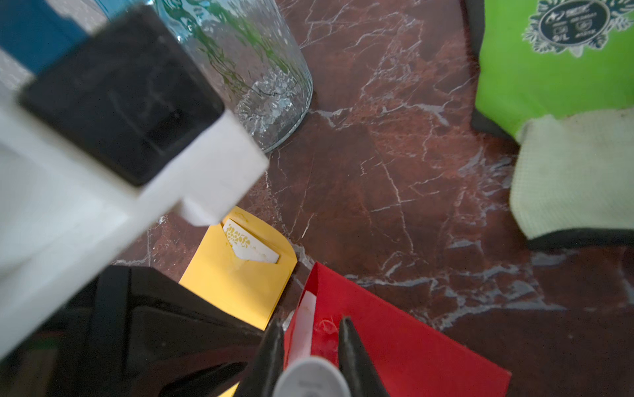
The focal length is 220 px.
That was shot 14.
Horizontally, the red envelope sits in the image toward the right.
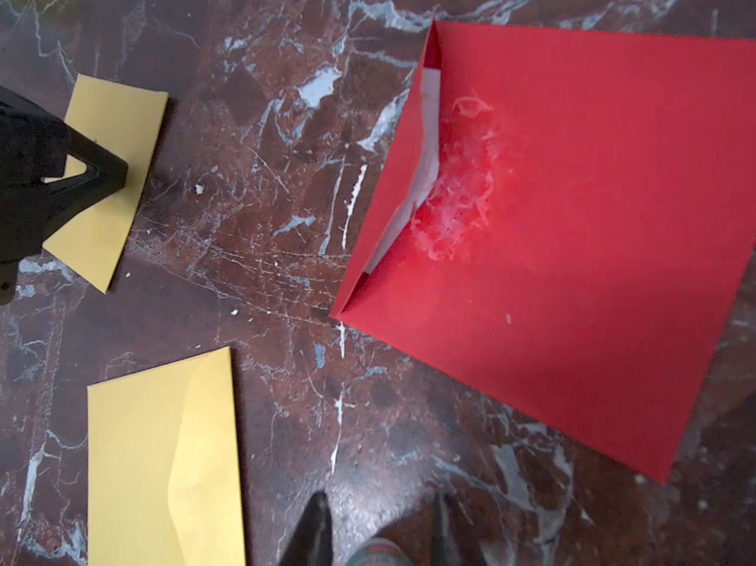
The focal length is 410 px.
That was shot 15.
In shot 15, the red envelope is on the right.
